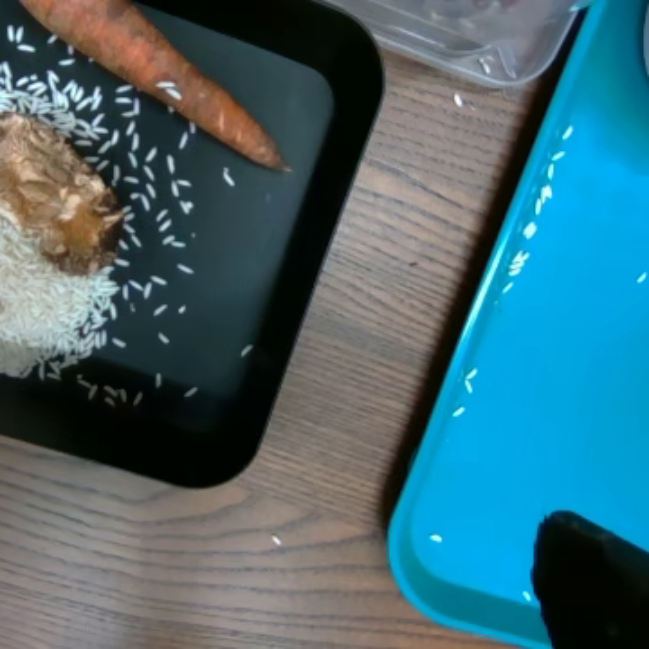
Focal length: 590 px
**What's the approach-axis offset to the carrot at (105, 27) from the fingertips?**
172 mm in the pointing direction.

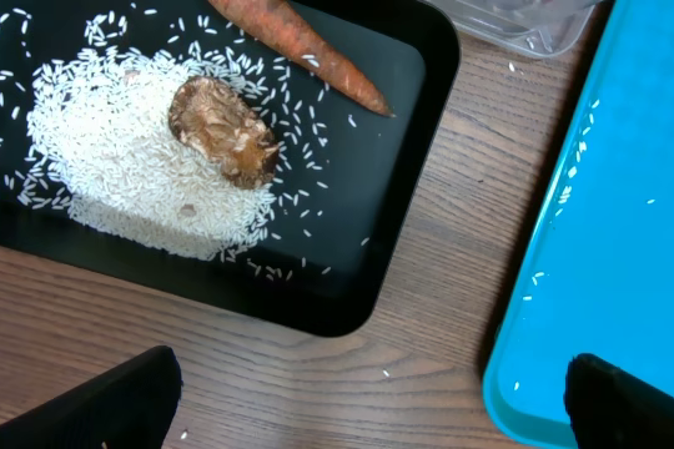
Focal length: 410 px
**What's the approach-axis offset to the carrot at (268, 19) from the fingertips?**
170 mm in the pointing direction.

